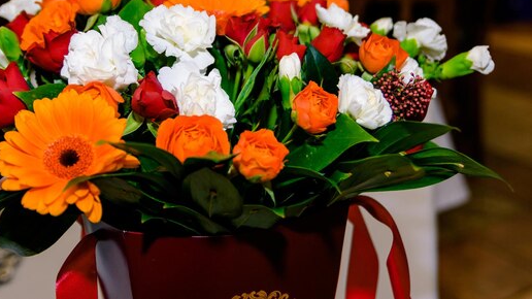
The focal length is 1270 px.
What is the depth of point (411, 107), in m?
0.942
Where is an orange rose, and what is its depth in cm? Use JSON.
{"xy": [192, 136], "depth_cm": 84.9}
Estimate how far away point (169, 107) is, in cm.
89.5
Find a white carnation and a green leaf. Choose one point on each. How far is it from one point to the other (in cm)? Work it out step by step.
White carnation: pixel (198, 92), depth ~ 88.1 cm
Green leaf: pixel (452, 162), depth ~ 93.8 cm
Difference in the image plane ~ 19.4 cm
Depth difference = 93.8 - 88.1 = 5.7 cm
Total distance = sqrt(difference in the image plane**2 + depth difference**2) = sqrt(19.4**2 + 5.7**2) = 20.2 cm
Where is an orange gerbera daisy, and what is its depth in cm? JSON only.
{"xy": [62, 153], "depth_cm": 85.1}
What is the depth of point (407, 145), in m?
0.939
